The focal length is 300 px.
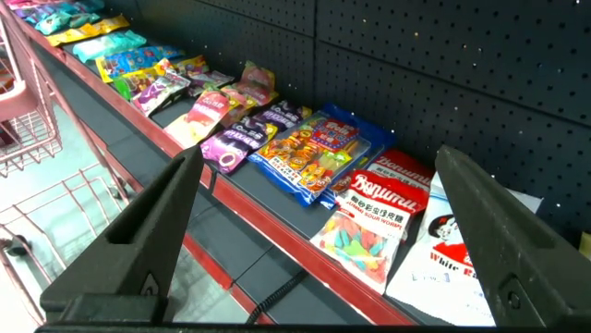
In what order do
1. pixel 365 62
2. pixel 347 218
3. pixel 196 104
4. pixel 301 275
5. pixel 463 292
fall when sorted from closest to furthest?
pixel 463 292 < pixel 347 218 < pixel 365 62 < pixel 196 104 < pixel 301 275

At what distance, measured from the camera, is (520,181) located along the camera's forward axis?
0.508 meters

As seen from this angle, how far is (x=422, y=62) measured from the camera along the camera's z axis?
507 mm

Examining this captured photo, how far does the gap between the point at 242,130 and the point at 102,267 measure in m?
0.601

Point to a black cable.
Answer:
[281, 291]

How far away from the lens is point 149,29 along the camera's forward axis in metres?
1.096

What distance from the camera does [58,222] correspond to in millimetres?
1121

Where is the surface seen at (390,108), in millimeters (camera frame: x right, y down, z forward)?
(183, -119, 595)

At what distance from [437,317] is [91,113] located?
5.348ft

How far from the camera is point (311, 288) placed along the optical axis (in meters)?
0.826

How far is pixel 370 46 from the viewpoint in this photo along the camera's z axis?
1.814 feet

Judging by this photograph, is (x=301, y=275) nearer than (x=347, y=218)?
No

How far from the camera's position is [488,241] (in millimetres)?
94

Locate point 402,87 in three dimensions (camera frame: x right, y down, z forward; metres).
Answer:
(0.192, -0.149, 0.554)

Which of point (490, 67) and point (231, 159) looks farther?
point (231, 159)

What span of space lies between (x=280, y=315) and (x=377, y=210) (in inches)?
18.66

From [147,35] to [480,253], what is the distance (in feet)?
4.260

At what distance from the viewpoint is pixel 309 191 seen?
0.511 metres
